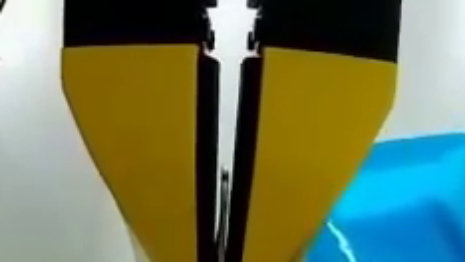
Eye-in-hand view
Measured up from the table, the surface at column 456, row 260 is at 0cm.
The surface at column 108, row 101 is 15cm above the table.
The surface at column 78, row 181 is 0cm above the table.
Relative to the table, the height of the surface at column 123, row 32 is 16cm.
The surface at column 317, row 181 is 14cm above the table.
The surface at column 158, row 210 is 13cm above the table.
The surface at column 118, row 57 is 15cm above the table.
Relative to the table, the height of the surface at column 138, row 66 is 15cm.
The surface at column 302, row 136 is 14cm above the table.
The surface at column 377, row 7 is 16cm above the table.
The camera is 18cm above the table.
